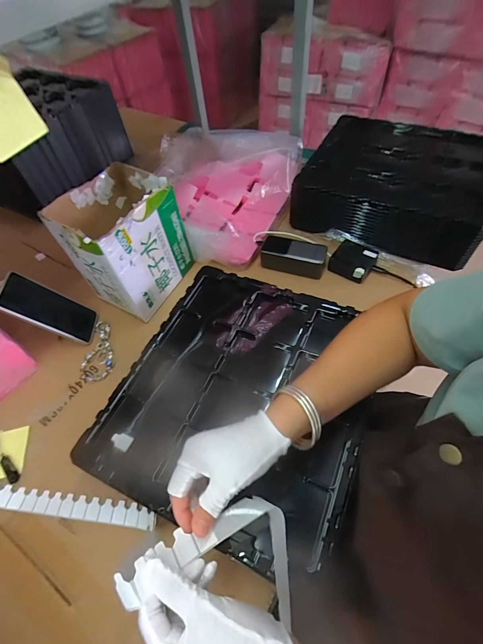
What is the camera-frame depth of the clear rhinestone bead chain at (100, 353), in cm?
60.2
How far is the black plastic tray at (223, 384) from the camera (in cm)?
46.2
